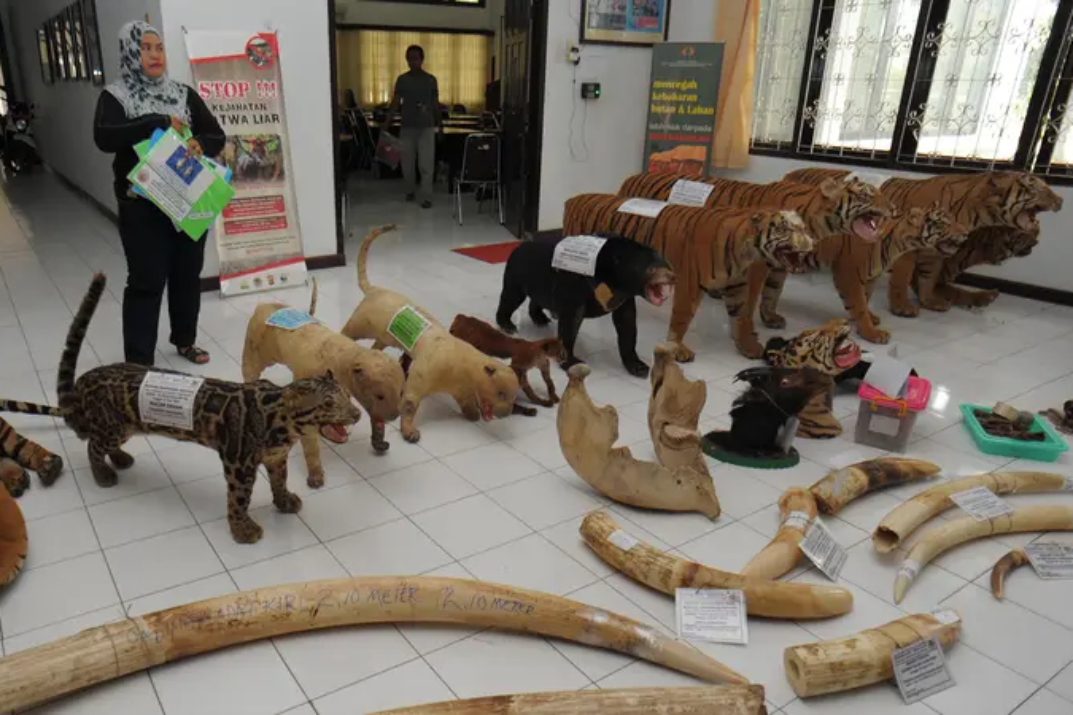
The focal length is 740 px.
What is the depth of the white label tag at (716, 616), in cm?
201.6
